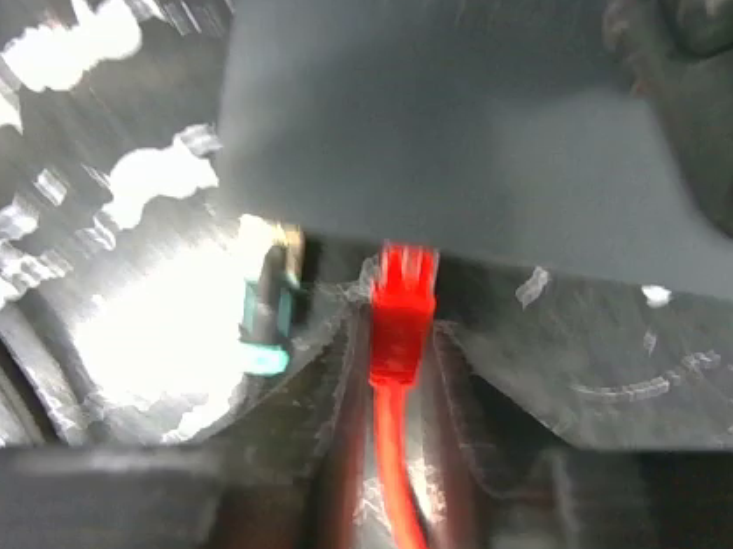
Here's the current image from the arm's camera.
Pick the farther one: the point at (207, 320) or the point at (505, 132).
In this photo, of the point at (207, 320) and the point at (505, 132), the more distant one is the point at (207, 320).
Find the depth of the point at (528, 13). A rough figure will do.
Measured from the camera, the point at (528, 13) is 13cm away.
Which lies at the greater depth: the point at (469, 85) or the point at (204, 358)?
Between the point at (469, 85) and the point at (204, 358), the one lying at greater depth is the point at (204, 358).
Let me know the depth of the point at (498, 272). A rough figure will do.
The point at (498, 272) has a depth from the camera of 17cm.
